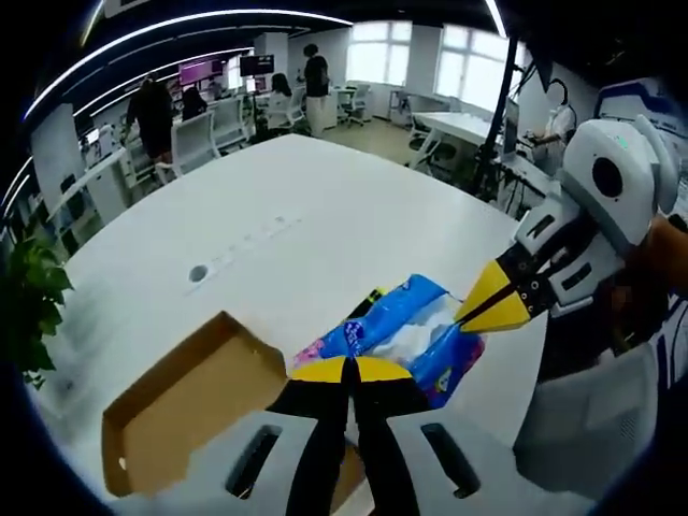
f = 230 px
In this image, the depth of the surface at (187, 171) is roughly 5 feet.
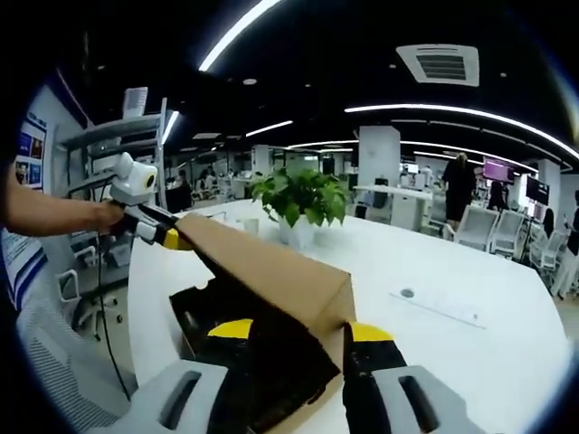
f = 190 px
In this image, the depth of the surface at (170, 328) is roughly 1 foot.
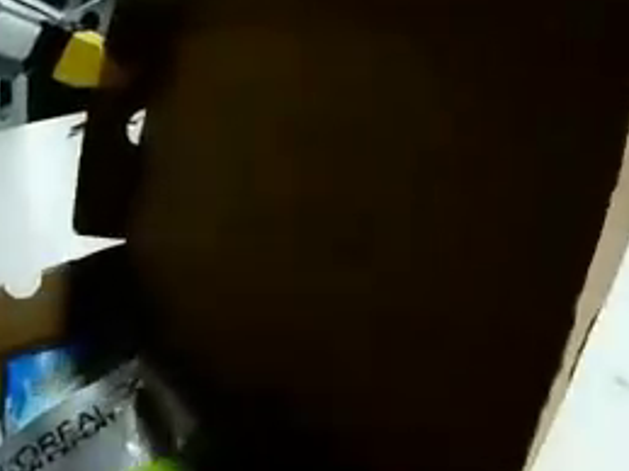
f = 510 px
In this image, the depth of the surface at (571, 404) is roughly 1 foot.
